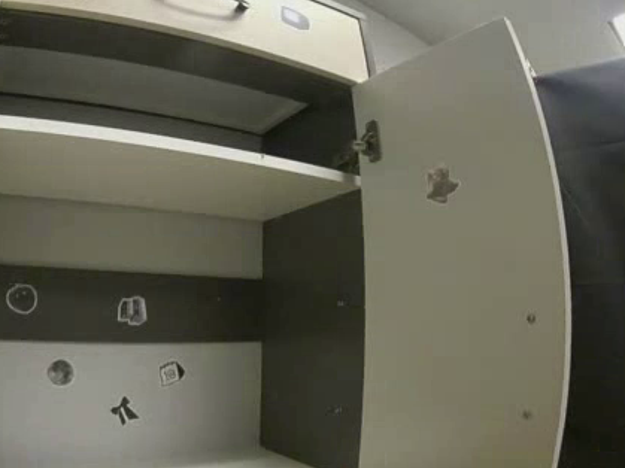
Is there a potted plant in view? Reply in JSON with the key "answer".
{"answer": "no"}
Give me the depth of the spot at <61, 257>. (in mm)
That's 609 millimetres.
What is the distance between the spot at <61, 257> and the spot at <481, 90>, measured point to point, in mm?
Roughly 591 millimetres.
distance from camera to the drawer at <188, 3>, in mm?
Roughly 514 millimetres.
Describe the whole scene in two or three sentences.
The photo looks into an open cabinet with pale boards and dark panels inside. Its door is swung open on the right, and small stickers decorate the door and the back of the cabinet. The compartments look empty.
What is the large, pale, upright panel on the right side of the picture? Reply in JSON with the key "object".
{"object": "open cabinet door"}
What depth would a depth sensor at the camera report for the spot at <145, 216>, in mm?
Somewhere near 698 millimetres.
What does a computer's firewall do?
A firewall monitors network traffic and blocks connections that its rules don't allow.
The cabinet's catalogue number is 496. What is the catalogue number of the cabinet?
The cabinet's catalogue number is 496.
